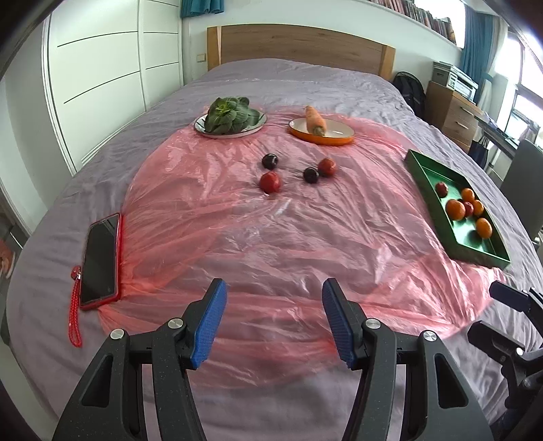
In this picture, how far from the camera is the spot at pixel [375, 324]? Tell me briefly.

Approximately 7.2 centimeters.

Report the point-to-point distance between the spot at pixel [299, 320] and the spot at pixel [124, 154]. Tell me briefly.

Best guess: 51.3 centimeters.

Please report the distance between the lens and the spot at pixel [124, 154]. Tell me briefly.

38.9 centimeters, roughly.

Tell me how far into the scene the spot at pixel [268, 228] sits, measured from the camera. Tell me briefly.

The depth is 25.7 centimeters.

distance the spot at pixel [268, 228] and the spot at pixel [358, 88]
Tell me briefly.

It's about 129.5 centimeters.

What's the distance from my viewpoint to the spot at pixel [358, 88]? Tell me briefly.

Looks like 101.5 centimeters.

How far does the camera sit from the spot at pixel [324, 126]? Tell me briefly.

The depth is 43.5 centimeters.

